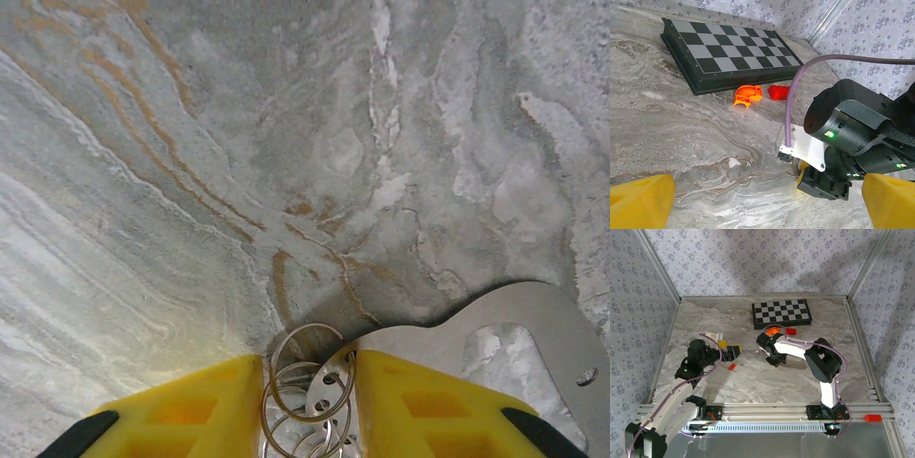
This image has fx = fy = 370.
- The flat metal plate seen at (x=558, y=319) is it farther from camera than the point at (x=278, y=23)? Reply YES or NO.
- YES
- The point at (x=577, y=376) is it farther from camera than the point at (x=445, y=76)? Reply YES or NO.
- YES
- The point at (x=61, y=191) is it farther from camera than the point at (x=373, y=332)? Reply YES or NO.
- NO
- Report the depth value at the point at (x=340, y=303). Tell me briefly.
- Roughly 0.091 m from the viewpoint.
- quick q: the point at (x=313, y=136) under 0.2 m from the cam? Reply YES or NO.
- YES
